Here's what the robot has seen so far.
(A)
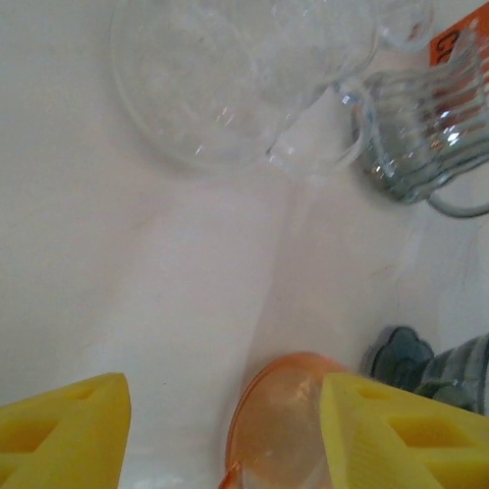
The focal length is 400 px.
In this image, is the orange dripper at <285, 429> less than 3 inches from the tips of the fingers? Nope.
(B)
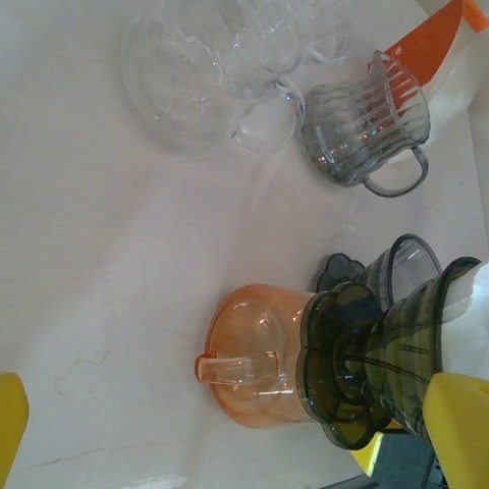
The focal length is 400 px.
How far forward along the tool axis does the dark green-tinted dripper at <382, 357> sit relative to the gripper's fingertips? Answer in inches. 3.4 inches.
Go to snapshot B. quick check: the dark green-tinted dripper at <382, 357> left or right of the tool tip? Right.
